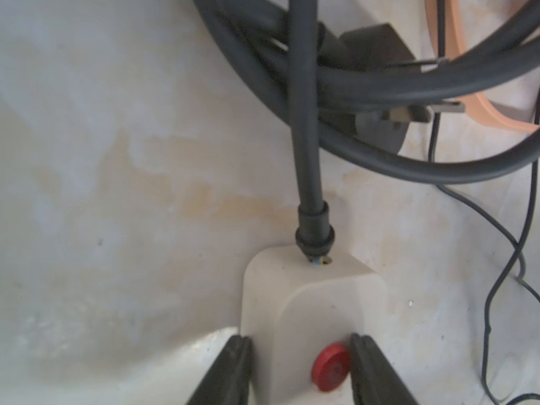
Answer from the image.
Q: For the cream power strip at pixel <308, 311>, what's the left/right correction for the gripper, in centimetres?
A: 0.5 centimetres to the right to line up with the cream power strip at pixel <308, 311>.
Q: What's the image-vertical offset of the cream power strip at pixel <308, 311> from the gripper's line in the wrist camera, in centimetres?
A: Estimate: 2.1 centimetres up.
